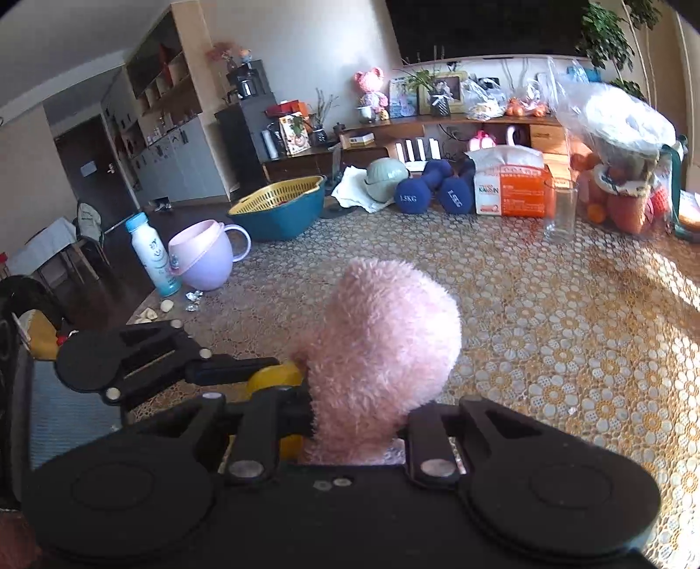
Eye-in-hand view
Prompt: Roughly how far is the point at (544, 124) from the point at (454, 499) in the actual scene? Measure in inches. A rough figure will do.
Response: 66 inches

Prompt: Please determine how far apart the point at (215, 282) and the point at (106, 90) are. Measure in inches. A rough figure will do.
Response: 212 inches

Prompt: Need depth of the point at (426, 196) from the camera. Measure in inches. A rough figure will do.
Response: 20 inches

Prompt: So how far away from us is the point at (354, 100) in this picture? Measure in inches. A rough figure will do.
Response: 79 inches

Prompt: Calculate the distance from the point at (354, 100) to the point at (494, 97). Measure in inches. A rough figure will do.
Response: 44 inches

